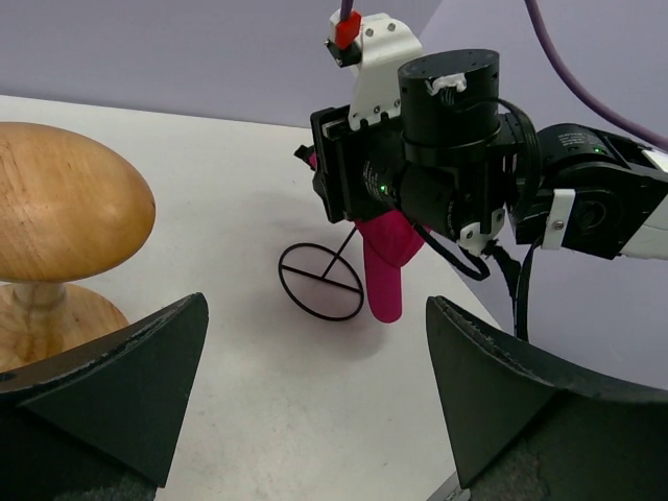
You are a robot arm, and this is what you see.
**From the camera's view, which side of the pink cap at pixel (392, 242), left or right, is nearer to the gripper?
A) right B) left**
B

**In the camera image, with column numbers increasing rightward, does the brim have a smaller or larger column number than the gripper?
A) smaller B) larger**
B

